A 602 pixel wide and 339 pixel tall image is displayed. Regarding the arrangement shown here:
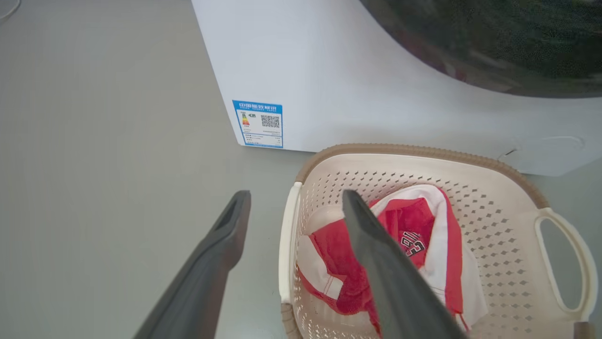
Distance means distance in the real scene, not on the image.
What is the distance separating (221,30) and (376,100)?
0.191 metres

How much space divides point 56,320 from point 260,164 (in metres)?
0.384

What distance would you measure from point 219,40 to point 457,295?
39.0cm

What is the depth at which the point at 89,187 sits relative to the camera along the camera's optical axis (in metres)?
0.404

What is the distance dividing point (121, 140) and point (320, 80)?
0.424 metres

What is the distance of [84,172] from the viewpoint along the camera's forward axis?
0.416 m

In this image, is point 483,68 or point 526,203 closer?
point 483,68

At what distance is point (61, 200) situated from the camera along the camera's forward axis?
38.9 cm

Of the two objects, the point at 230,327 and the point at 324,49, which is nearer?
the point at 324,49

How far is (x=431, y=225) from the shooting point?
0.310 meters

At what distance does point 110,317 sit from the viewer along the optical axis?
315mm

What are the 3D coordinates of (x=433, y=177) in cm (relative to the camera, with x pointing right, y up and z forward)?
(18.5, 0.2, 31.5)

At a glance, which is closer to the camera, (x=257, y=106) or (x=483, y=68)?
(x=483, y=68)

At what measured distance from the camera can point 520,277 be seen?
0.264 m

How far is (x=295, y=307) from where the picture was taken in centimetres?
21.2

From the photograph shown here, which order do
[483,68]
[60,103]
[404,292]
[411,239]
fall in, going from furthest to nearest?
[60,103] → [411,239] → [483,68] → [404,292]

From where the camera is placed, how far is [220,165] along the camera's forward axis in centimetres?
43.3

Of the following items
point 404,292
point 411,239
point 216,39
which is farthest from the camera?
point 411,239

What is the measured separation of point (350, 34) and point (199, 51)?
0.509m

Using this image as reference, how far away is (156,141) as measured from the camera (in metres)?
0.453

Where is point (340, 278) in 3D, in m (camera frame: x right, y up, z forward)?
(0.051, -0.127, 0.292)

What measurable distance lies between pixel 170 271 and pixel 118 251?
0.094 meters

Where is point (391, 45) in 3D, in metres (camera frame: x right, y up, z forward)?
(0.089, 0.130, 0.220)
